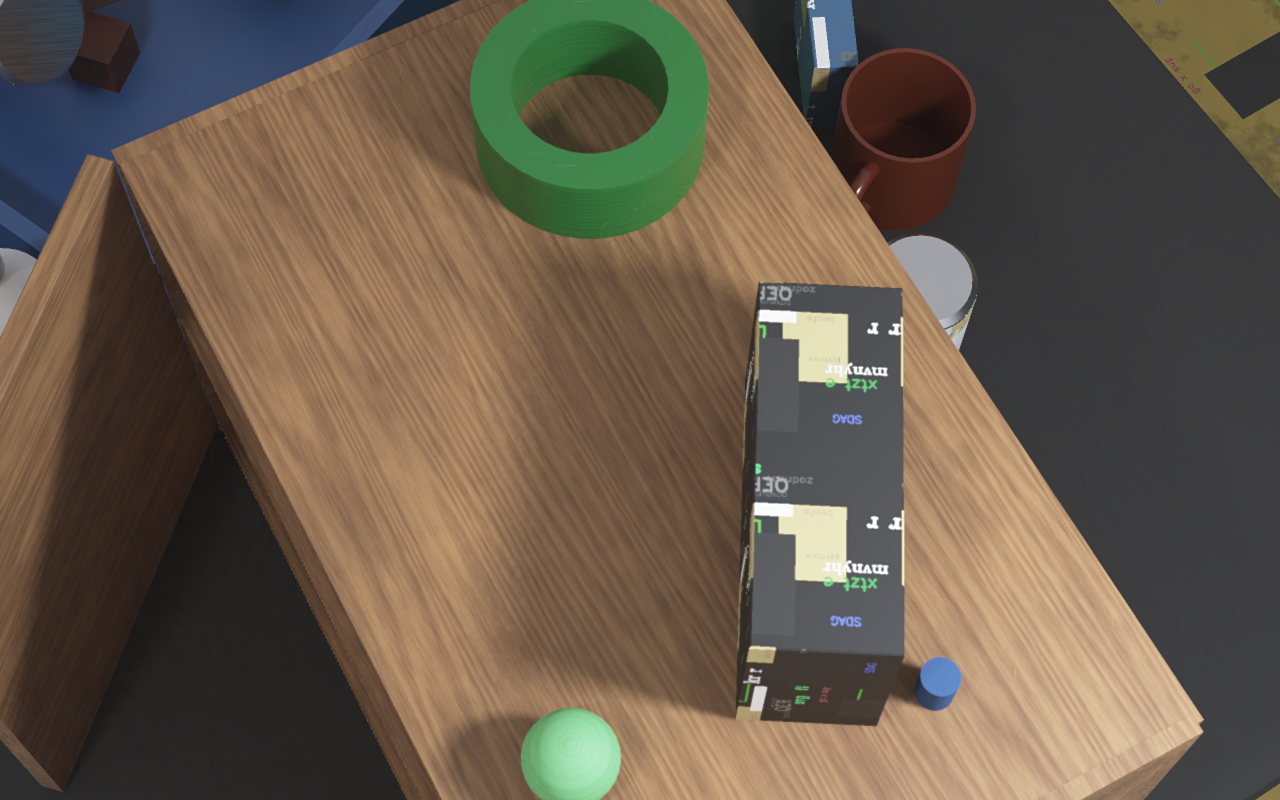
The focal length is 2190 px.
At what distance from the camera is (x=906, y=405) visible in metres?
1.037

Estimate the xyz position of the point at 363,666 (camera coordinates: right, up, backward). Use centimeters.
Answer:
(-14.5, -13.9, -114.4)

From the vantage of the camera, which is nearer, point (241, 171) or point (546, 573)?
point (546, 573)

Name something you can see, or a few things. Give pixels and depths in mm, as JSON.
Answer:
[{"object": "box", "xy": [824, 56], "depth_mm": 1420}, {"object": "cube", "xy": [105, 53], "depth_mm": 1455}]

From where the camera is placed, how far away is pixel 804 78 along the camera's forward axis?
4.830ft

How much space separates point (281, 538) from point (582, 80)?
389 mm

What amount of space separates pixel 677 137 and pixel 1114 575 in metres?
0.475

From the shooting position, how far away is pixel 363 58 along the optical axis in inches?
43.86

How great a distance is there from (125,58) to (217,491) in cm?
31.9

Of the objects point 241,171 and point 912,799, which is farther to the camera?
point 241,171

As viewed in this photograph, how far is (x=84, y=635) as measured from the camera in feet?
4.072

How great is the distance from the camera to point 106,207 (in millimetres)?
1096

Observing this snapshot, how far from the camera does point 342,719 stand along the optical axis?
130.5cm

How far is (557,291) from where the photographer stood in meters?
1.060

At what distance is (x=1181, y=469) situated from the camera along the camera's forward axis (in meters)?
1.382

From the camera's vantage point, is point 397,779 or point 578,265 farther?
point 397,779

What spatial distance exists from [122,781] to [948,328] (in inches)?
21.84

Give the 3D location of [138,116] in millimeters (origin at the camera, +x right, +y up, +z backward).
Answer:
(-338, 191, -1476)
